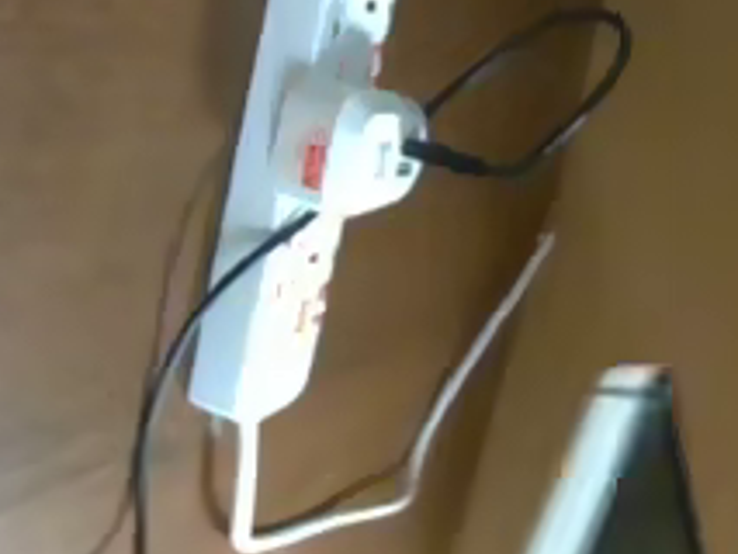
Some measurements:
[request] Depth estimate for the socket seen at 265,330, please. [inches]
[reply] 19.0 inches.
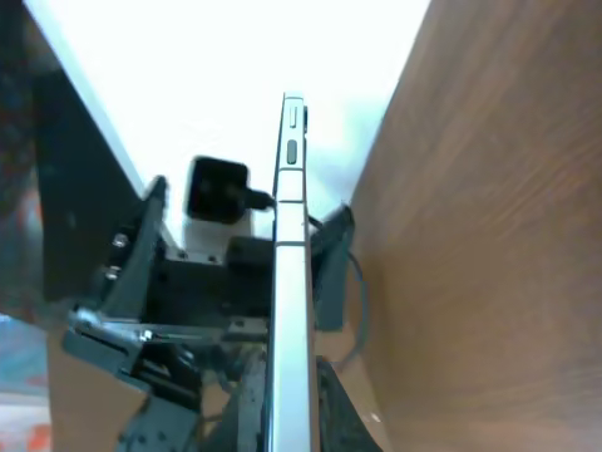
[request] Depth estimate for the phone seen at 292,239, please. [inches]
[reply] 3.9 inches.
